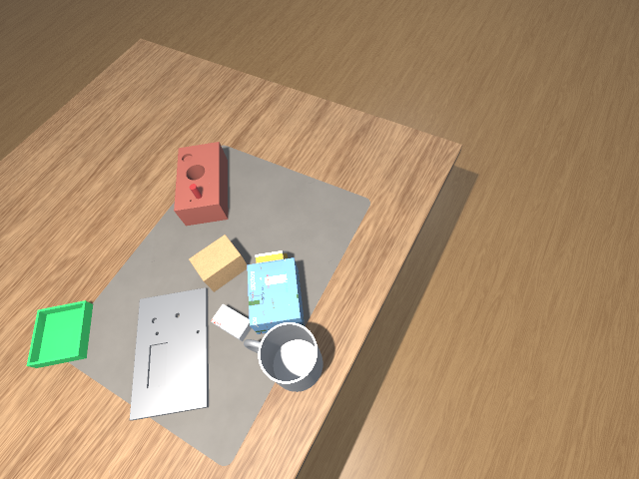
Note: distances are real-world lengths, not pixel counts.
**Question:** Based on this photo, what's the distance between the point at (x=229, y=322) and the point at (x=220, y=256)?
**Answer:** 11.4 centimeters

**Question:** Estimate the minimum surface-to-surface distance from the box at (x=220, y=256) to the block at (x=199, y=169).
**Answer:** 6.8 centimeters

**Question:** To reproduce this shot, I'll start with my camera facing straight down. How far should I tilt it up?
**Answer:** 29°

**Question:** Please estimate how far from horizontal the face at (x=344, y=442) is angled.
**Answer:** 0°

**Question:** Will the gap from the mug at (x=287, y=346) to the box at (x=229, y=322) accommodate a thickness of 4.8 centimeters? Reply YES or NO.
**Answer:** NO

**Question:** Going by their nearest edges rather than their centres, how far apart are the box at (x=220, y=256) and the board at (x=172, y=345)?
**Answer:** 0.6 centimeters

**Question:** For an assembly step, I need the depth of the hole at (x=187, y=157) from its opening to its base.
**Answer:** 0.7 centimeters

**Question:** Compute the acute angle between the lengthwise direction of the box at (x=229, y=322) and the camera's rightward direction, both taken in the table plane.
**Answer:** 30°

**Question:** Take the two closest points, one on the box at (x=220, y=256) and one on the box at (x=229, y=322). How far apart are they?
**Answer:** 4.0 centimeters

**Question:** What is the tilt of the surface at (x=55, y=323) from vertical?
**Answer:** 90°

